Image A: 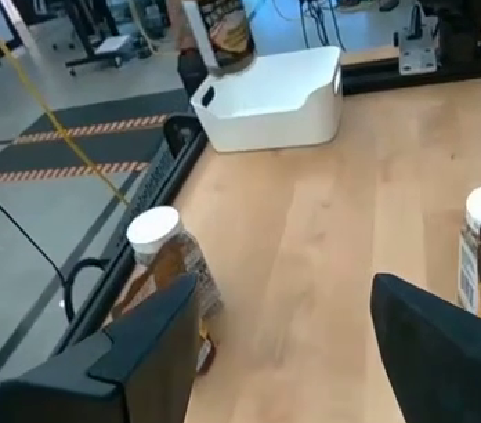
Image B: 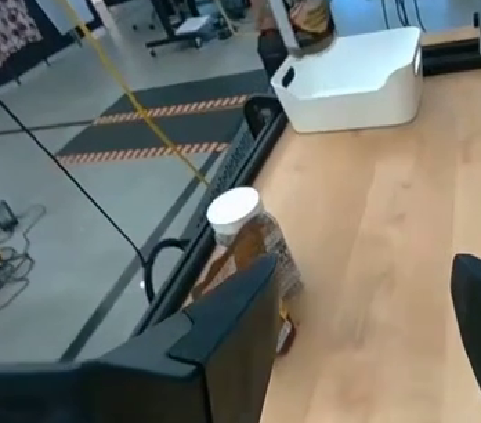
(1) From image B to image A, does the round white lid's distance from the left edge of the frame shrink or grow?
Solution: shrink
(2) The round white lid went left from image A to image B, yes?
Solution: no
